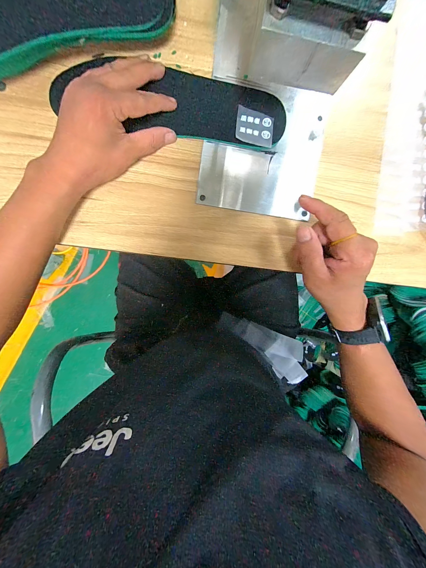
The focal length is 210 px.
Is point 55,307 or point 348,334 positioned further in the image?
point 55,307

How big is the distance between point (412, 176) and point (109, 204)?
0.382 meters

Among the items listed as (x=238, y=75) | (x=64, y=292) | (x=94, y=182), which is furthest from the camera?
(x=64, y=292)

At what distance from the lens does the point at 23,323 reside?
1015 mm

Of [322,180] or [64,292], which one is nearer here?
[322,180]

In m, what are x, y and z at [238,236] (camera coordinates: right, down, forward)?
(0.031, -0.058, 0.258)

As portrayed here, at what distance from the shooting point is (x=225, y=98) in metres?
0.243

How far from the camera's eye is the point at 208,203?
0.255 meters

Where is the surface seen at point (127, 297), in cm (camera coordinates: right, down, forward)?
(-19.1, 3.0, 47.4)

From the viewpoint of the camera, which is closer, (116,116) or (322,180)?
(116,116)

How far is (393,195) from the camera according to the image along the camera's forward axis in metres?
0.273

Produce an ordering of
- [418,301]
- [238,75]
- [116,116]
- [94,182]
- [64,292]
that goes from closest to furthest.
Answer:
[116,116] → [94,182] → [238,75] → [418,301] → [64,292]

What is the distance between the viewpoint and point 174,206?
0.830 feet

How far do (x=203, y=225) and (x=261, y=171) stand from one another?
0.312 ft

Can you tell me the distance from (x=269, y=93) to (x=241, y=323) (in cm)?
38.0

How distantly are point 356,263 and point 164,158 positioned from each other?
0.234m

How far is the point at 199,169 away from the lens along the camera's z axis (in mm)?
246

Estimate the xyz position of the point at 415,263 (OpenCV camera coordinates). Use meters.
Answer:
(0.272, -0.028, 0.285)

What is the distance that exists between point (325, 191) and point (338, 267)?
4.67 inches

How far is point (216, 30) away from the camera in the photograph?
240 mm

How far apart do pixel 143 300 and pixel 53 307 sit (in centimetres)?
84.9

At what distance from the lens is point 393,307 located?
69.8 cm

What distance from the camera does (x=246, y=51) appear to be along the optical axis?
0.794 feet
